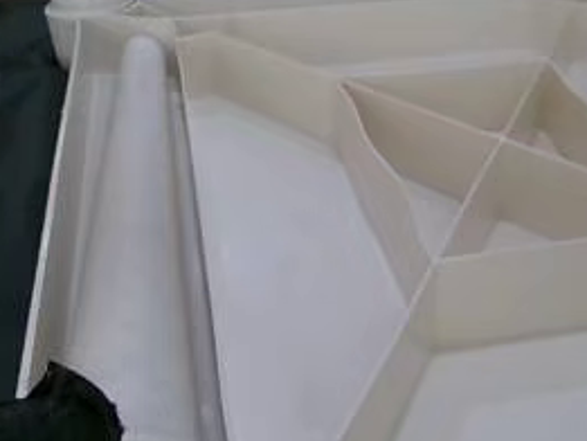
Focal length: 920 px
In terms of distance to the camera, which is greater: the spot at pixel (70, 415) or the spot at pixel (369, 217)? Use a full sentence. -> Comparing how far the spot at pixel (70, 415) and the spot at pixel (369, 217) are from the camera, the farther is the spot at pixel (369, 217).
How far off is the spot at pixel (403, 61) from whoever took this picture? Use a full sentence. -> The z-distance from the camera to the spot at pixel (403, 61) is 0.507 metres.
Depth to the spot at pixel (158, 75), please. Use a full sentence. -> The range from the camera to the spot at pixel (158, 75) is 0.464 metres.
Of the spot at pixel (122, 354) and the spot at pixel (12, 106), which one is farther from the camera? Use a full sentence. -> From the camera's viewpoint, the farther of the spot at pixel (12, 106) and the spot at pixel (122, 354) is the spot at pixel (12, 106).
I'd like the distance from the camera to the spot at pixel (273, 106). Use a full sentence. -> The z-distance from the camera to the spot at pixel (273, 106) is 0.450 metres.
